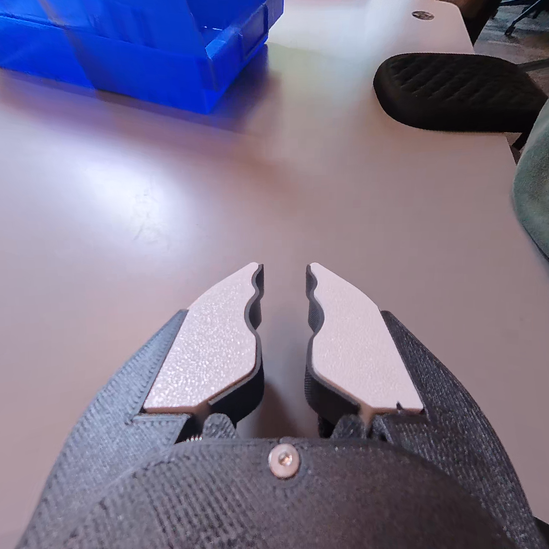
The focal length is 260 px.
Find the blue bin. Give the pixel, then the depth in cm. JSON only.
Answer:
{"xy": [128, 43], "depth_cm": 23.6}

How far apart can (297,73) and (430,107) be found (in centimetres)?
16.2

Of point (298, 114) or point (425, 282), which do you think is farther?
point (298, 114)

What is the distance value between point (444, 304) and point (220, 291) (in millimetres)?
151

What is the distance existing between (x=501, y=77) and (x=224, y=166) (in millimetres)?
325

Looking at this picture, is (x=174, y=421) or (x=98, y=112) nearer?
(x=174, y=421)

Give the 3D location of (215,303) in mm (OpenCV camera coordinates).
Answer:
(-22, 11, 98)

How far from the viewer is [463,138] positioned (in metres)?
0.261

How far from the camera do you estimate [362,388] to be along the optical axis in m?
0.066

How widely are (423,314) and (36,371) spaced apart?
0.233 m

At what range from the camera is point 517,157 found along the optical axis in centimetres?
25.6

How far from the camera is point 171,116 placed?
0.895 ft

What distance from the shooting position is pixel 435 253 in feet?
0.619

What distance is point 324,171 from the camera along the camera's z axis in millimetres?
234

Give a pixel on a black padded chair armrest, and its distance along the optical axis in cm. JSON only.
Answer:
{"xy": [450, 90], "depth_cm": 26.8}

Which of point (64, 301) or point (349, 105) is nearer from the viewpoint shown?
point (64, 301)

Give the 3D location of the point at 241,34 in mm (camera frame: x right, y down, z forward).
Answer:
(-31, -231, 261)

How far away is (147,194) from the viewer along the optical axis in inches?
8.58

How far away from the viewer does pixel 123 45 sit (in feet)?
0.784
